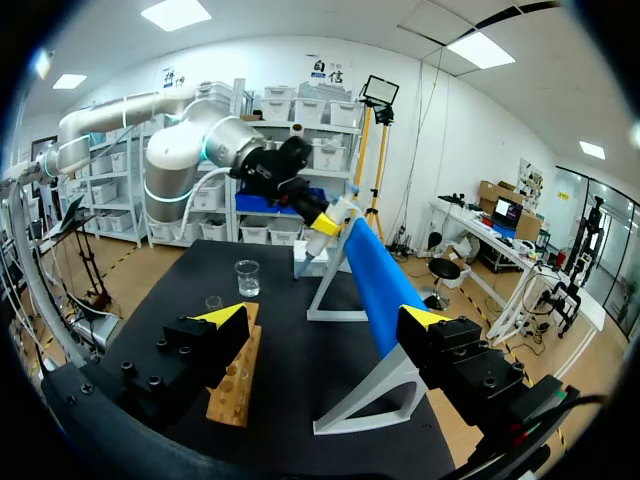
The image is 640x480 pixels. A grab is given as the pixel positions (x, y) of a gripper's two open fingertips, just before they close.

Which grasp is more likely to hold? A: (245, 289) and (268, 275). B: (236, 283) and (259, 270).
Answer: B

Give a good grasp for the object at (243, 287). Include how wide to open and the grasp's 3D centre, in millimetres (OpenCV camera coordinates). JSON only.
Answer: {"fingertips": [[232, 276], [263, 274]], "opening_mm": 85, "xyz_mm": [-204, 112, 530]}

